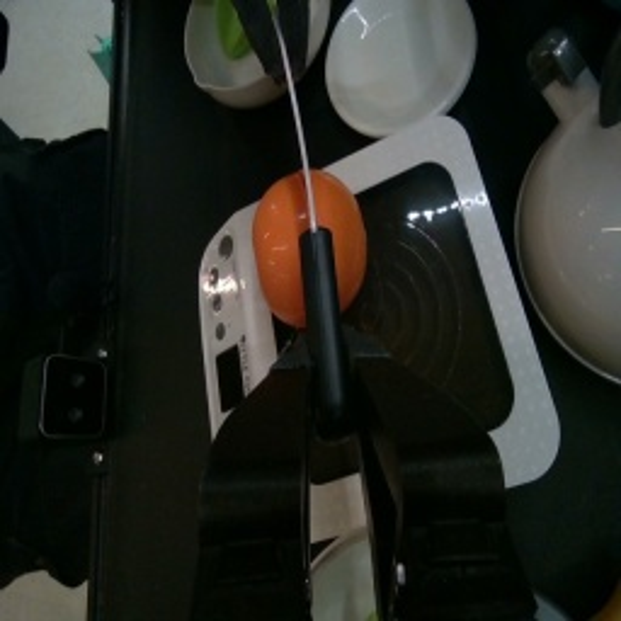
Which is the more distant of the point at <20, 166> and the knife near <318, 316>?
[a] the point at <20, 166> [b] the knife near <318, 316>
a
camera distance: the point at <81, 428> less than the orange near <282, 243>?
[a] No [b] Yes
a
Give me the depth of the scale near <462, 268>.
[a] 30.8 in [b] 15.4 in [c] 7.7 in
c
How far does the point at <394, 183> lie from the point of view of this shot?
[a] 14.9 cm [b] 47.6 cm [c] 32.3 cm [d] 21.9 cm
d
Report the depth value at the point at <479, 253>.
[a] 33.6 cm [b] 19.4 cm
b
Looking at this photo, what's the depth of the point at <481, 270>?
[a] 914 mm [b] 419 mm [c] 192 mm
c
